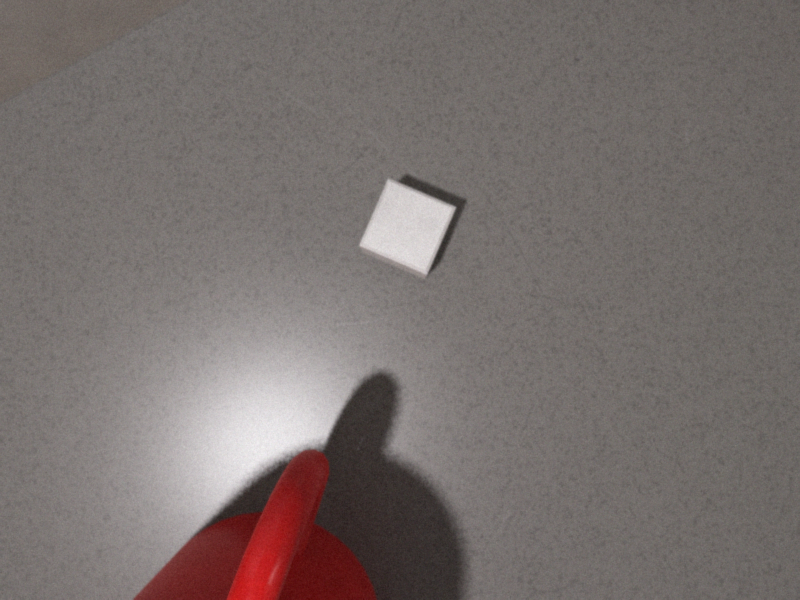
Tell me how far into the scene the spot at x=305, y=508 sits, measured from the camera. No need to be exact. Tell me briefly. Answer: Estimated at 13cm.
Give the depth of the block at x=406, y=228 relative to the camera. No need to be exact. Tell me briefly. Answer: Around 19cm.
Find out if the spot at x=324, y=574 is farther than 10cm from the camera
Write 1 for yes and 0 for no. Answer: 1
So how far away from us is the spot at x=308, y=482 in this picture? No need to be exact. Tell me briefly. Answer: I'd estimate 14cm.
Identify whichever of the spot at x=302, y=472 and the spot at x=612, y=362 lies farther from the camera. Tell me briefly. Answer: The spot at x=612, y=362 is farther.
Camera-to-spot at x=92, y=202 range? No need to be exact. Tell me briefly. Answer: 22cm.
If I'm looking through this camera, how far away is the spot at x=147, y=381? No need to be exact. Tell me briefly. Answer: Estimated at 22cm.
